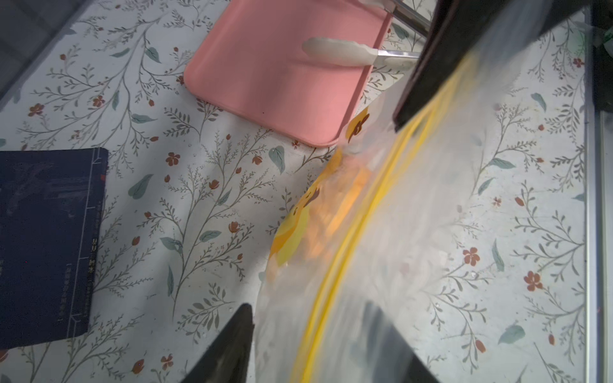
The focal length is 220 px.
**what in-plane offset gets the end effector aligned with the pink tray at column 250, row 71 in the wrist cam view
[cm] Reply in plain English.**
7.5 centimeters left and 9.3 centimeters up, roughly.

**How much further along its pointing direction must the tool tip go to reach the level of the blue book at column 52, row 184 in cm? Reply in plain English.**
14.7 centimeters more.

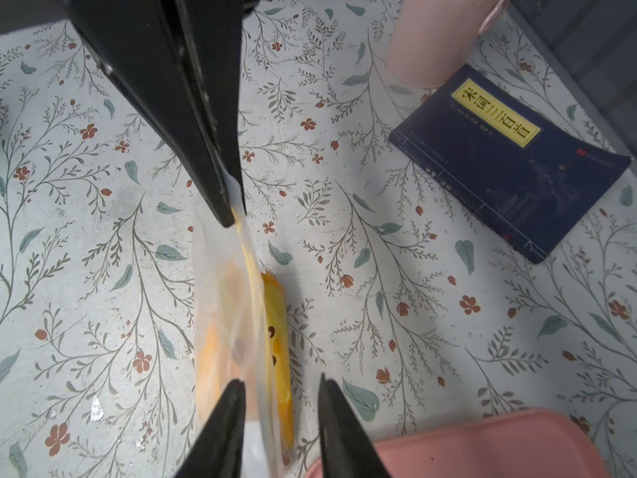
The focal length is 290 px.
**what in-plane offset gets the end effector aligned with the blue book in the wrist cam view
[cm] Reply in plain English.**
23.2 centimeters right and 0.9 centimeters up, roughly.

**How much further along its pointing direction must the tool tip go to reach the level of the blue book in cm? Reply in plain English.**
21.8 centimeters more.

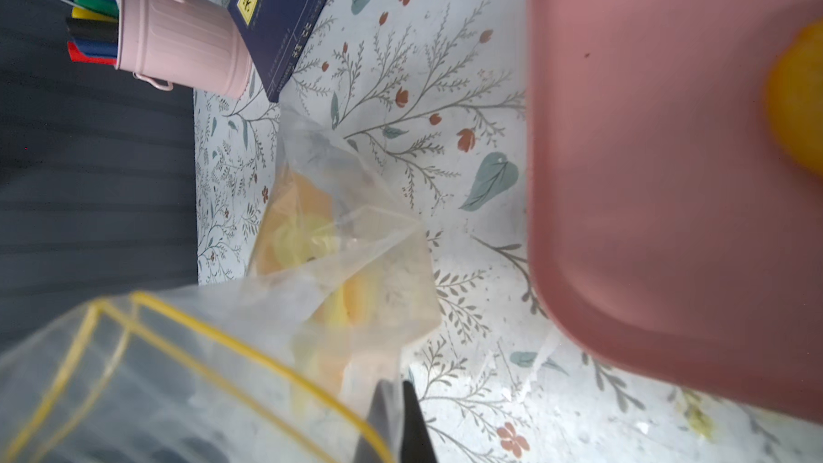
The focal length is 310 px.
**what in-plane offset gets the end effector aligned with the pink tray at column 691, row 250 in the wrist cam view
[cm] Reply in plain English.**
9.2 centimeters right and 3.8 centimeters up, roughly.

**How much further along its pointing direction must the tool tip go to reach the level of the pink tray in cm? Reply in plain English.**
2.1 centimeters more.

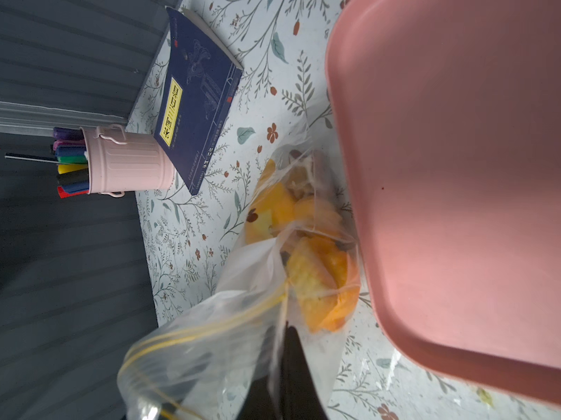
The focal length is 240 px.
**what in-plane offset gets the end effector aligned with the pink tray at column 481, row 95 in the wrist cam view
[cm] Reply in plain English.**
9.7 centimeters right and 8.2 centimeters up, roughly.

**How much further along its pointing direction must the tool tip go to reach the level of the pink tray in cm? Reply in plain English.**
6.7 centimeters more.

